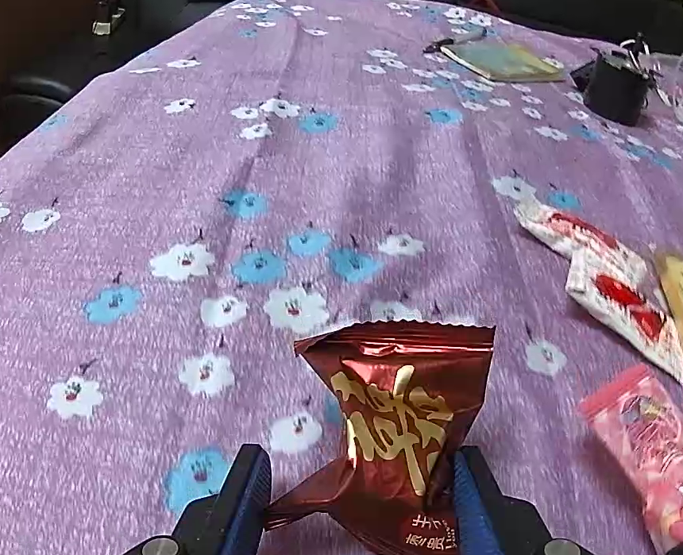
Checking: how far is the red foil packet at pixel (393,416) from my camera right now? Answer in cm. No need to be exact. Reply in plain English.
Measured from the camera, the red foil packet at pixel (393,416) is 11 cm away.

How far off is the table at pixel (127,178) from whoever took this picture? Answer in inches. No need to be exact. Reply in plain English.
In camera coordinates, the table at pixel (127,178) has a depth of 10 in.

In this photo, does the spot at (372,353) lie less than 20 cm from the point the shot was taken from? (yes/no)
Yes

